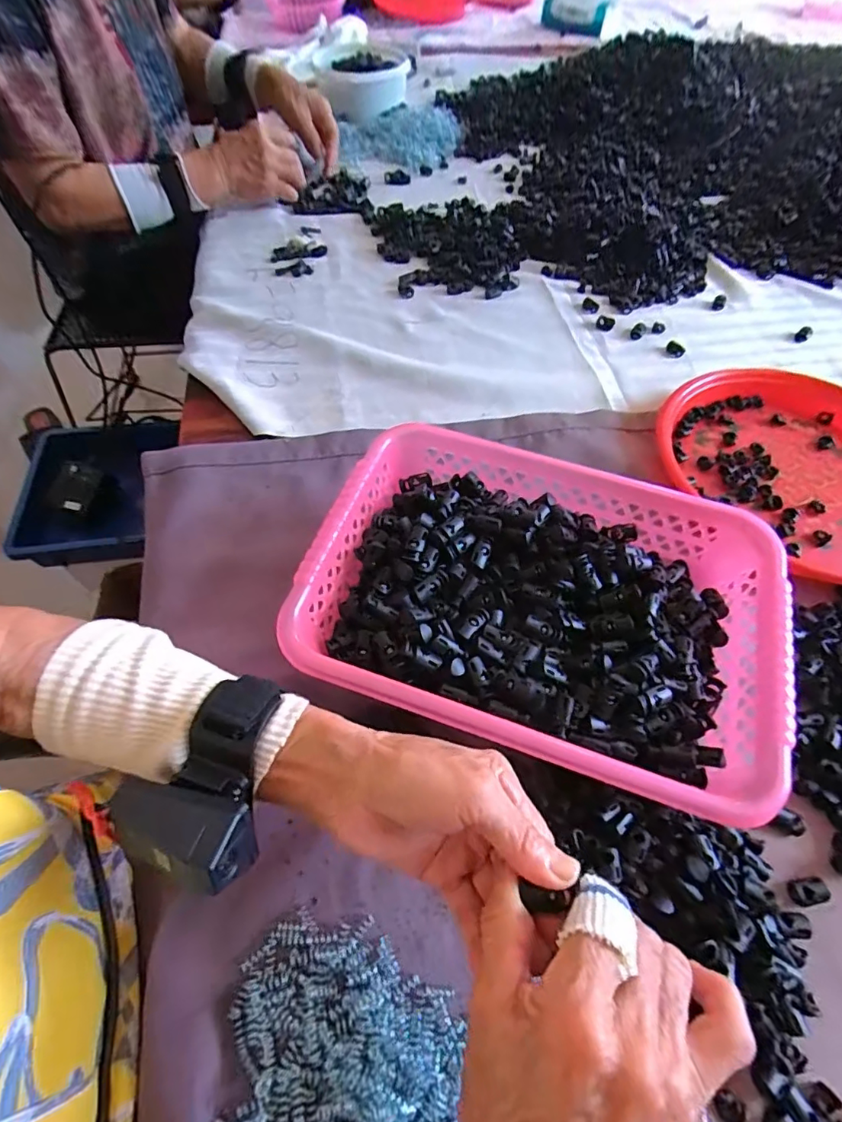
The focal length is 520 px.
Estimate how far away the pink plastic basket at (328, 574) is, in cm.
37.3
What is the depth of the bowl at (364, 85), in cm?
89.2
